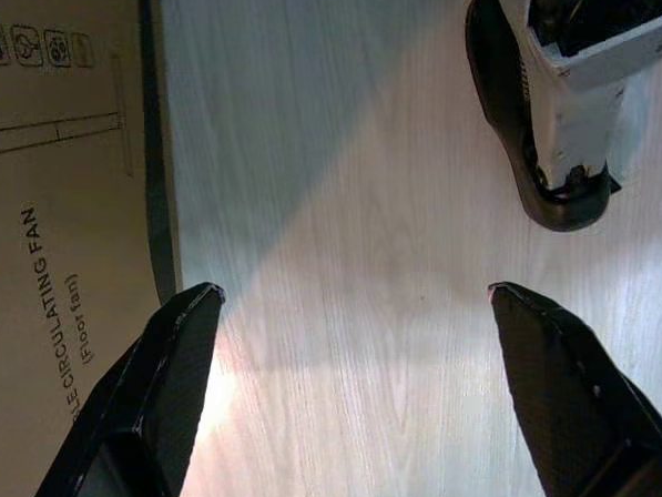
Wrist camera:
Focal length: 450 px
From the camera's viewpoint, the closer of the point at (199, 494) and the point at (282, 276) is the point at (282, 276).
Taking depth into account, the point at (348, 311) and the point at (377, 282) are 2 inches apart.
Of the point at (377, 282) and the point at (571, 215), nearest the camera position is the point at (571, 215).
The range from the camera to the point at (364, 208) is 16 inches.
Depth-wise, of the point at (348, 311) and the point at (631, 163), the nearer is the point at (631, 163).
The distance of the point at (631, 163) from the point at (364, 208) is about 9 inches.
Measured in 3D, the distance from the point at (199, 494) to the point at (282, 276) is 13 inches.
